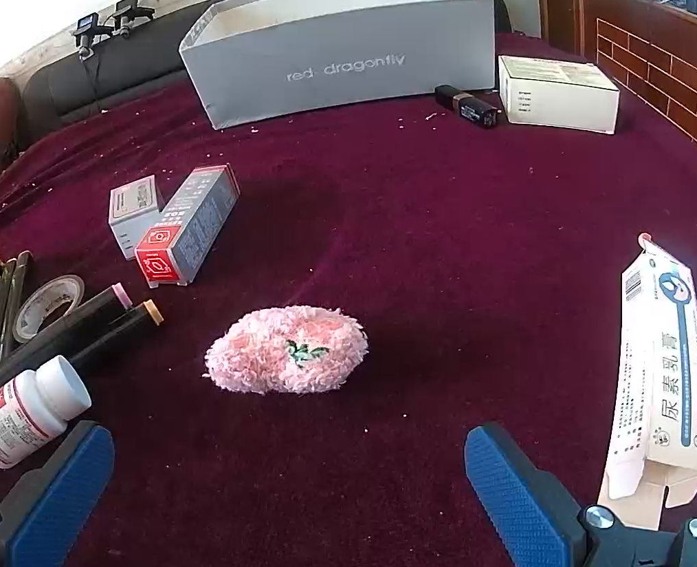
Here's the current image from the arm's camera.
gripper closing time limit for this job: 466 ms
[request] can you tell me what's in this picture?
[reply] a fuzzy pink item sits on a dark purple cloth between two blue gripper pads, with small boxes, markers, a roll of tape, a white bottle and a big grey box around it.
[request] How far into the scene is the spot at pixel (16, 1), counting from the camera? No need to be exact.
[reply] 107 cm.
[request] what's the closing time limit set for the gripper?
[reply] the gripper's closing time limit is 466 ms.
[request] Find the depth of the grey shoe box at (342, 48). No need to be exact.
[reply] 34 cm.
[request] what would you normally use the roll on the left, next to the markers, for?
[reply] sticking things together
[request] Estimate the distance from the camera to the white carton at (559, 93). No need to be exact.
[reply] 30 cm.
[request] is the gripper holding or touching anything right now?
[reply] nothing, it's open and empty
